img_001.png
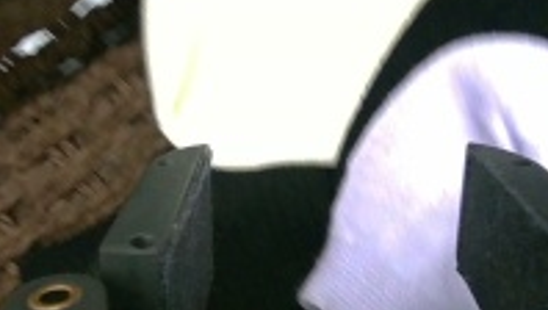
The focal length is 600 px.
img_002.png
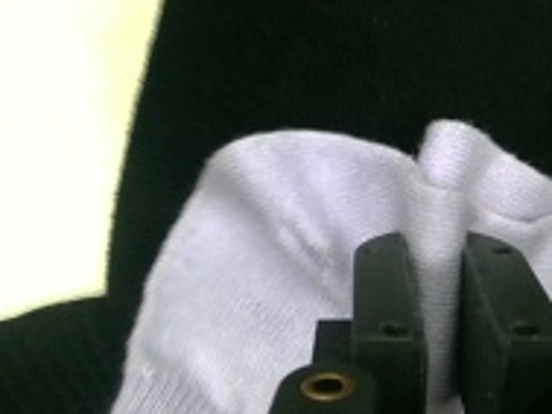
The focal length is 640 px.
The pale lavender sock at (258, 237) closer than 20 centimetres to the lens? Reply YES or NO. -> YES
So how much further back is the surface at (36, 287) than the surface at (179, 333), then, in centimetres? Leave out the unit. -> 2.1
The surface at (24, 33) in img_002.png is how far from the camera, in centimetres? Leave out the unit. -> 13.5
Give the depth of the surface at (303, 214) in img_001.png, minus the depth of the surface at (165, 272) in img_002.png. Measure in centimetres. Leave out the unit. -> 2.5
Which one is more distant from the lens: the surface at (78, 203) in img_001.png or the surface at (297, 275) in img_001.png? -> surface at (78, 203) in img_001.png
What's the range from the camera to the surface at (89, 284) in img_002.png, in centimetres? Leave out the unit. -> 12.8
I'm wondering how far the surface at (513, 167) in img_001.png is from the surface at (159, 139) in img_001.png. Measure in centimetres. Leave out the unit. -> 9.4
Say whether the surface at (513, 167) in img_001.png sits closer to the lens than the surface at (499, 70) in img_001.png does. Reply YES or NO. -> YES
